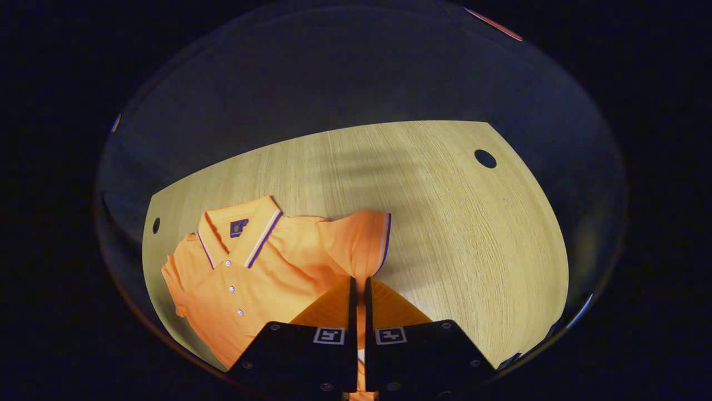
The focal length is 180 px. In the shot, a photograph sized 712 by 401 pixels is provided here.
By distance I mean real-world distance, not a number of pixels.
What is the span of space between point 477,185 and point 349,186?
0.215 meters

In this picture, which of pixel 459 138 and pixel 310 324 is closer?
pixel 310 324

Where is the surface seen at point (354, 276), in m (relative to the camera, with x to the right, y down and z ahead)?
(-0.002, 0.067, 0.140)

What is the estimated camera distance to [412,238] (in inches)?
8.51

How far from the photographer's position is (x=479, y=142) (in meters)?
0.300

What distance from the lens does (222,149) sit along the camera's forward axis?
29.3cm

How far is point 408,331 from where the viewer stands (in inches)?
2.42

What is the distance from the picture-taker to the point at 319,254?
20.8cm

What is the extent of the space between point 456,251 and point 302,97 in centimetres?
35.2

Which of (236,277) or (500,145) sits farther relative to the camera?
(500,145)

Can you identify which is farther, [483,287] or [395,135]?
[395,135]

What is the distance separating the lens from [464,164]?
272 millimetres

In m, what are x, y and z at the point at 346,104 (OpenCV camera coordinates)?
(-0.018, -0.205, 0.274)

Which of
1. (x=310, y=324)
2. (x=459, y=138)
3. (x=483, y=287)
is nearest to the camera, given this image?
(x=310, y=324)

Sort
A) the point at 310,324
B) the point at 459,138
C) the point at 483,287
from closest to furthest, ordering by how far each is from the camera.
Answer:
the point at 310,324
the point at 483,287
the point at 459,138

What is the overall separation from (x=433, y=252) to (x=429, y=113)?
1.039 feet

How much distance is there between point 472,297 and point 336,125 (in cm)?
39.8

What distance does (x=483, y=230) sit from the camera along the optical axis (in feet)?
0.691

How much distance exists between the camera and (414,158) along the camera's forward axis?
0.282 metres

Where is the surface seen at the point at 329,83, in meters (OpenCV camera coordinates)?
(-0.043, -0.222, 0.220)

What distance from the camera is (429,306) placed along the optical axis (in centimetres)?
17.0

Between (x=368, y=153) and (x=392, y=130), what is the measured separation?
0.092 m

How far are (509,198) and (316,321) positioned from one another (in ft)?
1.119
